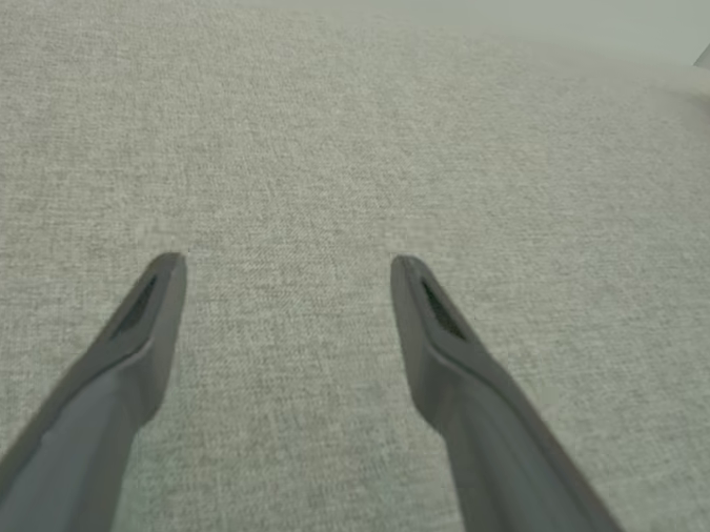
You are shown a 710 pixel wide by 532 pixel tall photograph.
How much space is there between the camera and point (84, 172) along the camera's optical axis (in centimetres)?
14.4

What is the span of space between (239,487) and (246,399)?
0.020 m

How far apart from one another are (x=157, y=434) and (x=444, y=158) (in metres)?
0.157

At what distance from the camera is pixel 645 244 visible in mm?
223

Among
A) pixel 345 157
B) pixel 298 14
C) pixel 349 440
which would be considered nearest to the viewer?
pixel 349 440

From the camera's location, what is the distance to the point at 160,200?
0.147m

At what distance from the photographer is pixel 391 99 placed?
236mm

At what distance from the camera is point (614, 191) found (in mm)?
245

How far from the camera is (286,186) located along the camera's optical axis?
0.171m

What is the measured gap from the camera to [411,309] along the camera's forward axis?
0.307 feet

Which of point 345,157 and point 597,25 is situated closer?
point 345,157

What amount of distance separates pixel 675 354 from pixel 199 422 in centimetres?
15.7

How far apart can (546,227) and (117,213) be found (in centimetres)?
15.5

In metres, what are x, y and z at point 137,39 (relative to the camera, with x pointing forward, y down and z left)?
(0.204, -0.098, 0.093)

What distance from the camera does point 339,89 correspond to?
0.226m

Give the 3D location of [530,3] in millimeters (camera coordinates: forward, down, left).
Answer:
(783, -391, -259)

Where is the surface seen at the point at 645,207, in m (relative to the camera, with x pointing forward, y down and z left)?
(0.244, -0.026, -0.127)

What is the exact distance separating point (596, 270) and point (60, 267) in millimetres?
179

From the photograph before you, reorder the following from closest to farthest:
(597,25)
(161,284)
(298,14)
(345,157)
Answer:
(161,284) < (345,157) < (298,14) < (597,25)

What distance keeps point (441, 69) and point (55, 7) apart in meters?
0.195

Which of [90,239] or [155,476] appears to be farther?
[90,239]

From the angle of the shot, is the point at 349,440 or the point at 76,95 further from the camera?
the point at 76,95

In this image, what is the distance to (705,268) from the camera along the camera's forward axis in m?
0.227
